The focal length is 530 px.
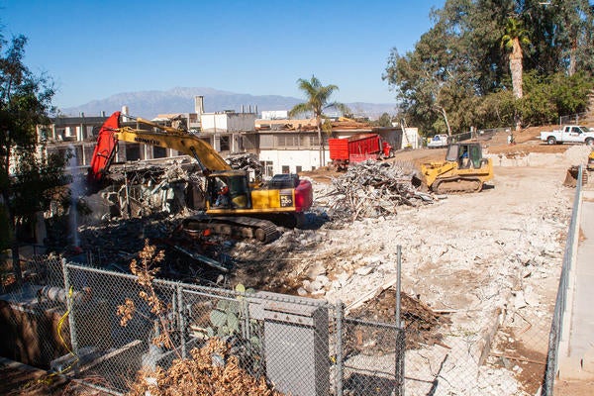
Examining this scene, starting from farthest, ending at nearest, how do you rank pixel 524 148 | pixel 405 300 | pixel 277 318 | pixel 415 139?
pixel 415 139
pixel 524 148
pixel 405 300
pixel 277 318

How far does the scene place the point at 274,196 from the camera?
55.9ft

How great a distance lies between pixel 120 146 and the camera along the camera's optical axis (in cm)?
3198

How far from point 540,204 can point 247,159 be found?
14620mm

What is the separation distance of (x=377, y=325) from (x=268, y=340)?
126cm

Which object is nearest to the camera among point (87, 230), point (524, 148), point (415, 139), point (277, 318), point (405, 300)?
point (277, 318)

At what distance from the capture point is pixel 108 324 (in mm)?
8062

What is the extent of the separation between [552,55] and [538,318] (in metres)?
49.0

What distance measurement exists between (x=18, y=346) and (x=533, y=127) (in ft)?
155

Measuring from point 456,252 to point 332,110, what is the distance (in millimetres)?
27419

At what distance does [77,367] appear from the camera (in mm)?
7230

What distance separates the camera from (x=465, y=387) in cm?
767

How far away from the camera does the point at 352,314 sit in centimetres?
999

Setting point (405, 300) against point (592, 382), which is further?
point (405, 300)

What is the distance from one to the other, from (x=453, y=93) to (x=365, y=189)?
33685mm

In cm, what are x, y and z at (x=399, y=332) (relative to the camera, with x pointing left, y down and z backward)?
(-119, 156, -620)

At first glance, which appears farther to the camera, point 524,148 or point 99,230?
point 524,148

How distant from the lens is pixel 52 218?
48.5 ft

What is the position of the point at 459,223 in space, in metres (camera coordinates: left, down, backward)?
(-5.63, 0.87, -18.47)

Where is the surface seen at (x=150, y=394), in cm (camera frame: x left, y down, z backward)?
(154, 208, -564)

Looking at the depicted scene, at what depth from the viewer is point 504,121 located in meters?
49.7

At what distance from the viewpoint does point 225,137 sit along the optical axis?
42.5 meters

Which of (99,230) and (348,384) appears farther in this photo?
(99,230)
